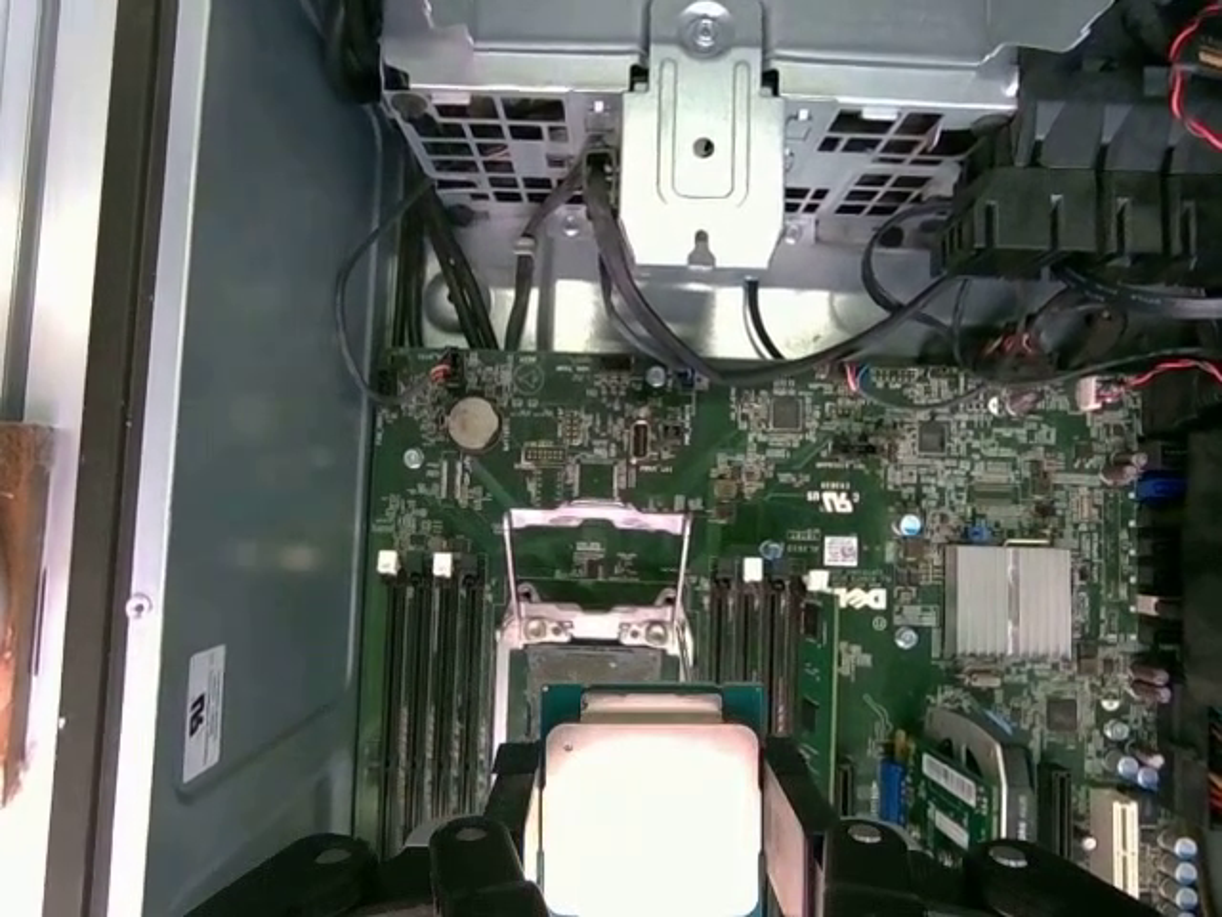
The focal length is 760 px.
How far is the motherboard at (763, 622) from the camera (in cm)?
29.6
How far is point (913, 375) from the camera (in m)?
0.300
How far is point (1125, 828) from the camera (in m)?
0.278
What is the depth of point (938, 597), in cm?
29.4
